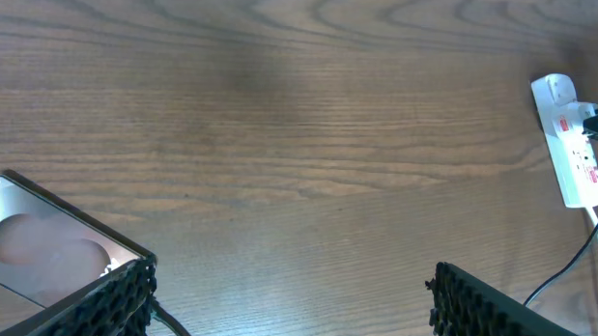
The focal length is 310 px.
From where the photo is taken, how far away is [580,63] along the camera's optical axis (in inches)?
22.09

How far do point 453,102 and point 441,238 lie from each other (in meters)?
0.20

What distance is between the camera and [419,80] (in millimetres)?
451

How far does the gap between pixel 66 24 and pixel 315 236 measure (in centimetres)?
35.4

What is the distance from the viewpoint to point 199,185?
0.34 m

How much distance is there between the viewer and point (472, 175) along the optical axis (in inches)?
17.51

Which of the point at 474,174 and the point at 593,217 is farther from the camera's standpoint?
the point at 593,217

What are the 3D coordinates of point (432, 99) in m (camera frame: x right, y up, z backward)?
(0.192, 0.098, -0.451)

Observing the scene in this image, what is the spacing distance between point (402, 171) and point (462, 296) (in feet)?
1.14

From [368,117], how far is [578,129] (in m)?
0.32

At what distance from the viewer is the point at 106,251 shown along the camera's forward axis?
0.969 ft

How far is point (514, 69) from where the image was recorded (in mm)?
511

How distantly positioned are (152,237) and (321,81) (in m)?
0.27

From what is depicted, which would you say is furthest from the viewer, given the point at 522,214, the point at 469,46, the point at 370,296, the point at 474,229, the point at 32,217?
the point at 469,46

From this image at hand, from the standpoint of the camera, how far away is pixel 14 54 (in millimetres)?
313

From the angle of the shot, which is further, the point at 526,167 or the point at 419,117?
the point at 526,167

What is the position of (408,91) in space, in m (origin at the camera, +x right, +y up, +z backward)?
(0.154, 0.108, -0.441)

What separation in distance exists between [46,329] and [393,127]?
41.2cm

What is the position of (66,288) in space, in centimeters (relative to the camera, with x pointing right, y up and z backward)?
(-21.1, -10.9, -28.2)

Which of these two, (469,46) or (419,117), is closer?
(419,117)

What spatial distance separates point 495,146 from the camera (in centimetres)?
46.7

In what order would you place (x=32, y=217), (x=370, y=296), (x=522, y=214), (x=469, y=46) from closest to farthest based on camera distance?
(x=32, y=217)
(x=370, y=296)
(x=522, y=214)
(x=469, y=46)

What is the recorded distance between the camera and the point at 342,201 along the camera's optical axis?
0.38m
